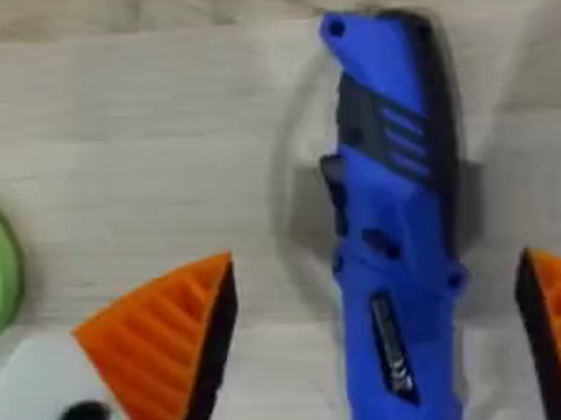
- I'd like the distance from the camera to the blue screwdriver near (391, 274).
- About 26.9 centimeters
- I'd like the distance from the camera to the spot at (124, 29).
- About 31.7 centimeters
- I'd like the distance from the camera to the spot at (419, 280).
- About 26.8 centimeters
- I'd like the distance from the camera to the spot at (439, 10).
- About 28.4 centimeters
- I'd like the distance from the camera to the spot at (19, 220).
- About 34.8 centimeters
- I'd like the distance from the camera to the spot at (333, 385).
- About 32.8 centimeters
